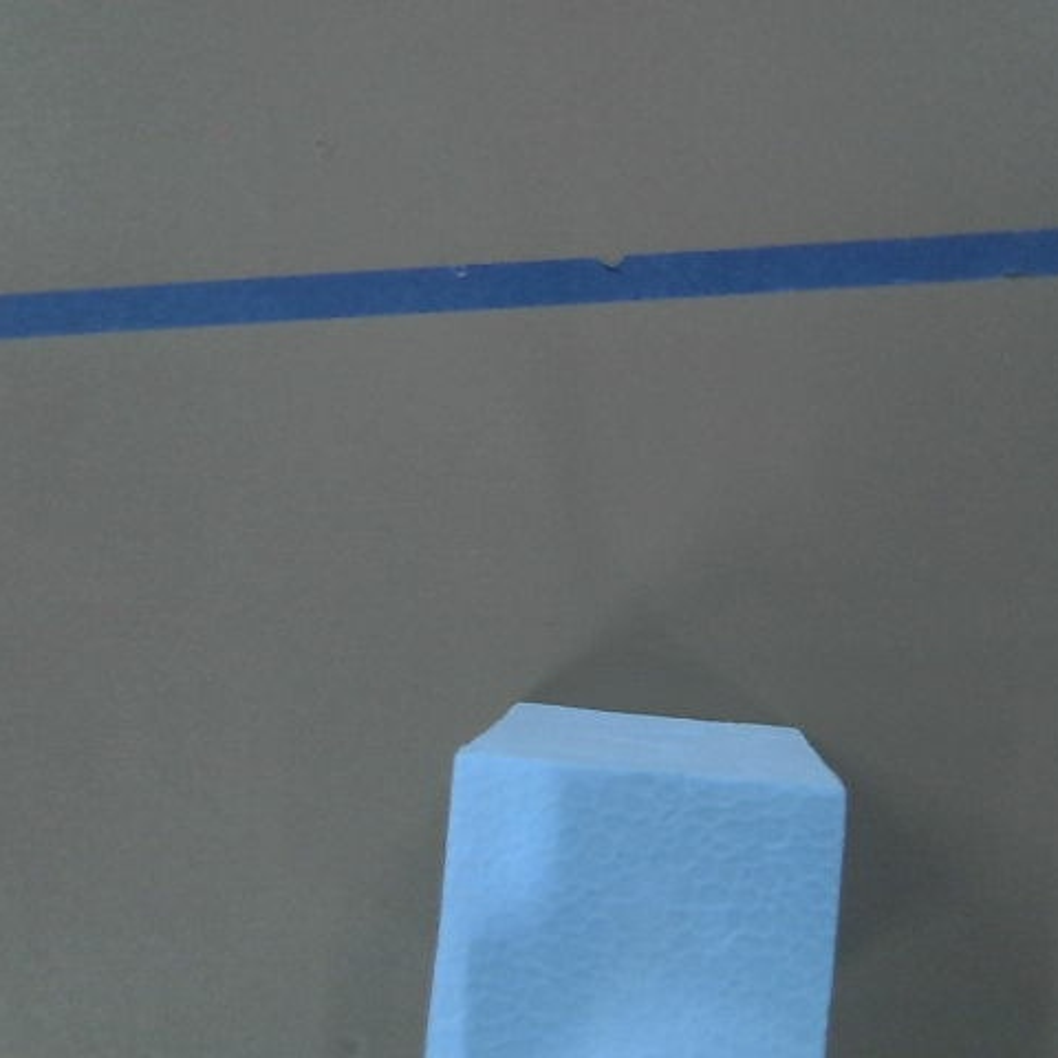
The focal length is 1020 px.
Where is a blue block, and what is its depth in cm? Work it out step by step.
Location: (642, 865)
Edge pixels: (446, 877), (837, 913)
Size in the image = sqrt((837 - 446)^2 + (913 - 877)^2) = 393 px
True size ≈ 5.9 cm
Distance from the camera = focal length * true size / size in the image = 1020 * 5.9 / 393 = 15.3 cm
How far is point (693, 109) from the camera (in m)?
0.225
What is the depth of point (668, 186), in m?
0.224
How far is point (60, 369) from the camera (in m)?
0.229
